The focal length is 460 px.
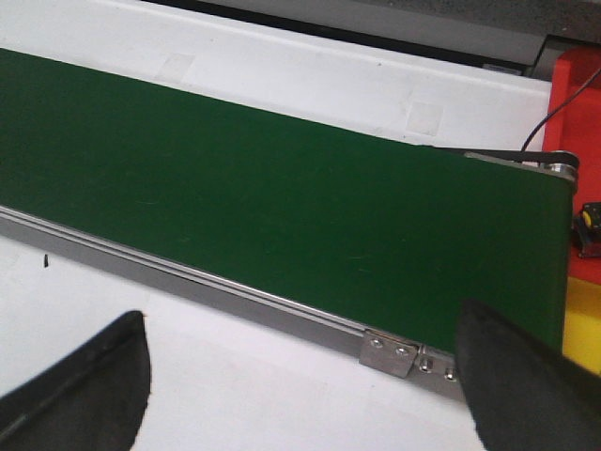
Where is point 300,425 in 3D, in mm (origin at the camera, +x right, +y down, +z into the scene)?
(2, 143, 317)

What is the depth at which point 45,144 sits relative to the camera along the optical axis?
37.3 cm

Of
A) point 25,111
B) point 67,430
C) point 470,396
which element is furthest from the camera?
point 25,111

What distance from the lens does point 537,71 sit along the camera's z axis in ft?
1.578

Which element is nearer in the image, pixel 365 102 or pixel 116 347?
pixel 116 347

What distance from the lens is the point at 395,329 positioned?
278 mm

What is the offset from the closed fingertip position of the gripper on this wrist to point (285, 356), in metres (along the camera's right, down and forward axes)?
(-0.011, 0.072, 0.225)

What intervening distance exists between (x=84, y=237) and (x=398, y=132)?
0.293 metres

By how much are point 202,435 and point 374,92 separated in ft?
1.153

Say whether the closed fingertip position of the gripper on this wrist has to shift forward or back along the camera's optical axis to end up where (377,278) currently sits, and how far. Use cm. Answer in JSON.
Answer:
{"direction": "forward", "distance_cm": 17.9}

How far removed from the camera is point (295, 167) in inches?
13.60

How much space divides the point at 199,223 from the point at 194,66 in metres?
0.261

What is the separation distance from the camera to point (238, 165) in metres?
0.350

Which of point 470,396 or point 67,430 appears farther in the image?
point 470,396

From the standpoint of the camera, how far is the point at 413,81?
48.5 cm

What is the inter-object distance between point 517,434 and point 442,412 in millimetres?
253

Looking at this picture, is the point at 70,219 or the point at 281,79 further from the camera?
the point at 281,79

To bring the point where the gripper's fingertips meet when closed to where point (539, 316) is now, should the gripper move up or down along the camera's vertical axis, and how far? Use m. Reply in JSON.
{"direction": "down", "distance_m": 0.028}

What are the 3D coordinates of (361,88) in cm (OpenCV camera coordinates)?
(6.6, -13.1, 48.4)

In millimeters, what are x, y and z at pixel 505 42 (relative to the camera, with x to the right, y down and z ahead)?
(208, -172, 467)

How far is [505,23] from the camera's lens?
437 millimetres

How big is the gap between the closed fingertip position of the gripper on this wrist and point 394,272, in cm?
19.1

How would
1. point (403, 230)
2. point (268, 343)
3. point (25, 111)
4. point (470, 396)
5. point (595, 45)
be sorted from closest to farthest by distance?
point (470, 396), point (403, 230), point (268, 343), point (25, 111), point (595, 45)

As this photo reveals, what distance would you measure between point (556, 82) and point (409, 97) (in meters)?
0.132

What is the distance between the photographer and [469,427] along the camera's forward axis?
1.021 feet

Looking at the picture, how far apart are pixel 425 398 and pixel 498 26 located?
0.348 metres

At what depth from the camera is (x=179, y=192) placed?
34.0 cm
